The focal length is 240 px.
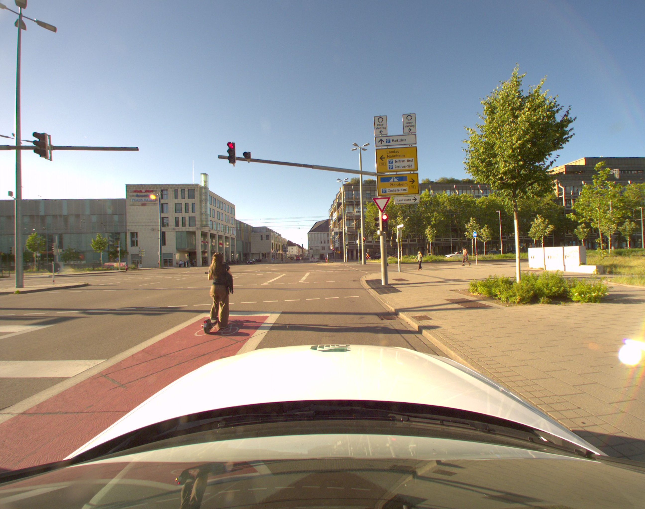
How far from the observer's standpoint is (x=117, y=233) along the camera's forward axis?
60331 millimetres

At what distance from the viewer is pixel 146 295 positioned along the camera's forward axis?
373 inches

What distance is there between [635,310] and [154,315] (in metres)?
10.8

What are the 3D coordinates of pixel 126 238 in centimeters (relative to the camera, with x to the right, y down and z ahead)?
(-4990, -345, 6013)

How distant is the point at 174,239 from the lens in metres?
61.1

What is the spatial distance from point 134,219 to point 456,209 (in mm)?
80191

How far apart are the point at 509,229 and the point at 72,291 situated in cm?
7425

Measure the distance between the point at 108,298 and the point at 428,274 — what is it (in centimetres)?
1567

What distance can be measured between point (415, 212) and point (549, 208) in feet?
112

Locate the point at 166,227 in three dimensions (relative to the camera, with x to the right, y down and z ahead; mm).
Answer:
(-40580, -6361, 60914)

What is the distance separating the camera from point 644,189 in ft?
197

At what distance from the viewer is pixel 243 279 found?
15.2m

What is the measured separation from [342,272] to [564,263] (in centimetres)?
1378

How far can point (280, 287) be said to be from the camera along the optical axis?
11188mm

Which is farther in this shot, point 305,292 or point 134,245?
point 134,245

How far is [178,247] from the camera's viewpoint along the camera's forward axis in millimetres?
61175

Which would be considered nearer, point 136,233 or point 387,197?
point 387,197

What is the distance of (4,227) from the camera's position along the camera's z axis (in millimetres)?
58101

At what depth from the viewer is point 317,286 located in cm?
1114

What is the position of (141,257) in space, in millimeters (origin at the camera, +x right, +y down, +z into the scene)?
(-46473, 1084, 60321)

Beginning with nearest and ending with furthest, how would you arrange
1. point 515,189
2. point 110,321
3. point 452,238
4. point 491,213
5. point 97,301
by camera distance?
1. point 110,321
2. point 515,189
3. point 97,301
4. point 491,213
5. point 452,238

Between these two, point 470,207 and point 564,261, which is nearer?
point 564,261

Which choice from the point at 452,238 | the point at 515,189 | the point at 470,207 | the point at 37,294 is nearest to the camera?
the point at 515,189
